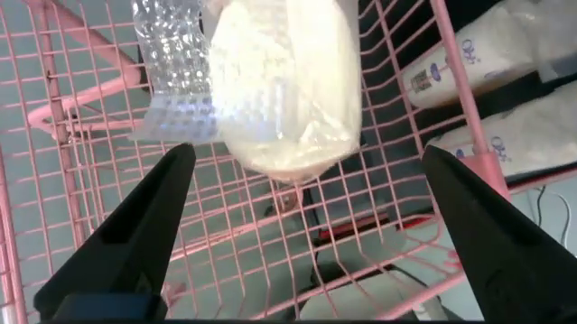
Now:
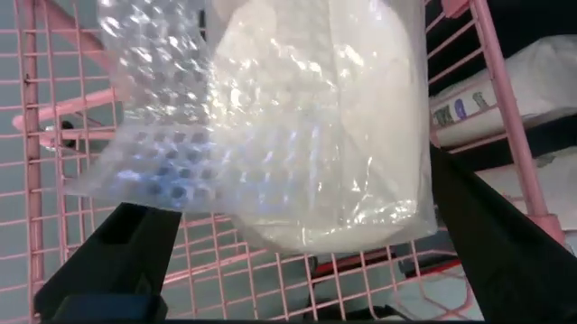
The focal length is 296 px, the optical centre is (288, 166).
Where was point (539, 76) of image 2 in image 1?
[497, 36]
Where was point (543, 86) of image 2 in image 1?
[501, 45]
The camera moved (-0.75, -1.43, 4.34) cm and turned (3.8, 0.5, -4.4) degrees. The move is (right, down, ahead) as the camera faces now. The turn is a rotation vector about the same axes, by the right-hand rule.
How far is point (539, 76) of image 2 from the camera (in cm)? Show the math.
Match in image 1: (497, 36)
Lens distortion: small
Without the rotation = (497, 36) rotated by (-3.8, -0.5, 4.4) degrees = (496, 75)
Parallax in x = 496 − 539 = -43 px
Pixels from centre = 496 − 288 = 208 px
Depth = (focal length × move right − pixels from centre × move ahead) ÷ parallax = (296 × (-0.75) − 208 × 4.34) ÷ (-43) = (-222 − 902.72) ÷ (-43) = -1124.72 ÷ (-43) = 26.2 cm
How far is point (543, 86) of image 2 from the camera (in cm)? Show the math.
Match in image 1: (501, 45)
Lens distortion: small
Without the rotation = (501, 45) rotated by (-3.8, -0.5, 4.4) degrees = (500, 84)
Parallax in x = 500 − 543 = -43 px
Pixels from centre = 500 − 288 = 212 px
Depth = (focal length × move right − pixels from centre × move ahead) ÷ parallax = (296 × (-0.75) − 212 × 4.34) ÷ (-43) = (-222 − 920.08) ÷ (-43) = -1142.08 ÷ (-43) = 26.6 cm
